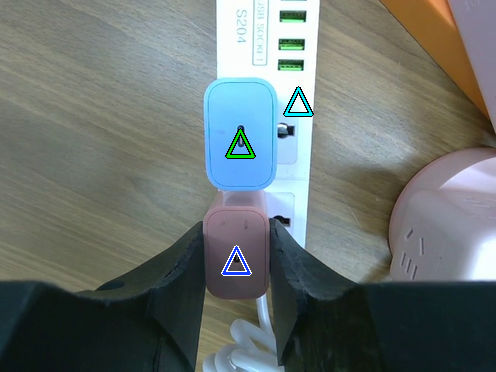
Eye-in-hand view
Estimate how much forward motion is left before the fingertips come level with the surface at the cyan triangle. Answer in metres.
Approx. 0.046 m.
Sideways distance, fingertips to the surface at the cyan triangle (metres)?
Approximately 0.029 m to the right.
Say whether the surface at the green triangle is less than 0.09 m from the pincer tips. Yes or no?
yes
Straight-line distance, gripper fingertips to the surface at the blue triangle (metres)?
I'd put it at 0.025 m.
